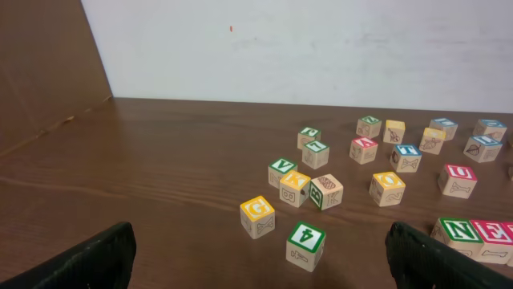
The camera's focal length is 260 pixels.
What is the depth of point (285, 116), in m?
0.56
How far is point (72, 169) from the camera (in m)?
0.42
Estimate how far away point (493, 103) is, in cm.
53.7
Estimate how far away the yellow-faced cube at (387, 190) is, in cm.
32.3
